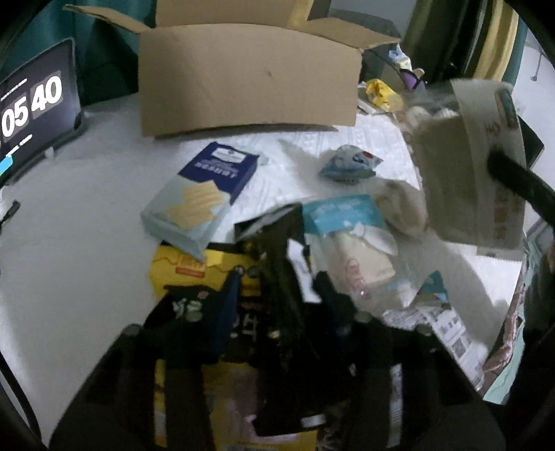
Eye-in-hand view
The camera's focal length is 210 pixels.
Q1. Where along the depth axis is point (155, 236), counting from the camera?
A1. 138 mm

Q2. So how far away from us is point (134, 119) in this picture?
A2. 228 mm

Q3. distance point (134, 119) and point (213, 207)
A3. 228 mm

Q4. farther from camera: point (115, 122) than point (213, 207)? Yes or no?
A4. yes

Q5. How far away does point (248, 238) sit from the point where this was shot?
A5. 131 mm

